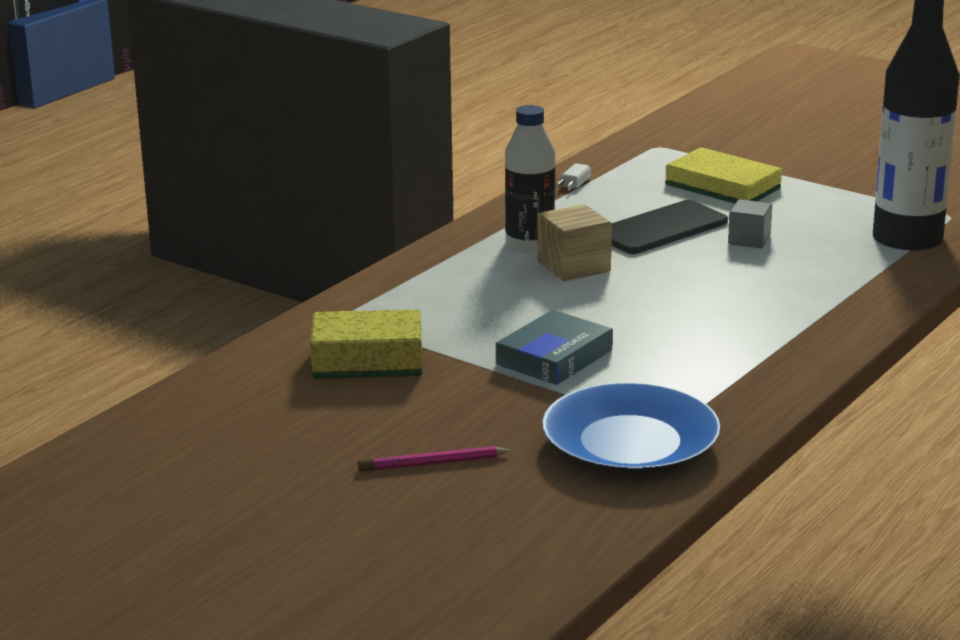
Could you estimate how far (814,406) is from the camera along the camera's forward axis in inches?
69.02

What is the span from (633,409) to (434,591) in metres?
0.328

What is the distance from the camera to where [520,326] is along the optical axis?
191.0cm

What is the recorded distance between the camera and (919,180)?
6.666 ft

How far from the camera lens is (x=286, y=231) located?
135.54 inches

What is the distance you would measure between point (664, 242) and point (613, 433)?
432 millimetres

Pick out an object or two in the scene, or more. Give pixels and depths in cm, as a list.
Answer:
- plug (575, 176): 223.1 cm
- plate (631, 425): 171.6 cm

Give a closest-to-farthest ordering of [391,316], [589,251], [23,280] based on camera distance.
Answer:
1. [391,316]
2. [589,251]
3. [23,280]

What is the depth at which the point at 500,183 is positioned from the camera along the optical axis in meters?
4.006

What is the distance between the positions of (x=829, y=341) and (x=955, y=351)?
148.5cm

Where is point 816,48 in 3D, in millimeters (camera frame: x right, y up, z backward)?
(473, 381, -2707)

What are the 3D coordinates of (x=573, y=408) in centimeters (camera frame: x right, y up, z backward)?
(8.4, -7.9, -172.5)

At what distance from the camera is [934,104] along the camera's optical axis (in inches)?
78.57

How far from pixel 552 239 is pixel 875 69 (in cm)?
81.1

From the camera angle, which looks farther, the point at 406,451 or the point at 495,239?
the point at 495,239

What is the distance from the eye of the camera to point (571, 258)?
1.996 meters

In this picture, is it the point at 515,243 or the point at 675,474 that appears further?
the point at 515,243

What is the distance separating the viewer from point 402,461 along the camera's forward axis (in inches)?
65.26
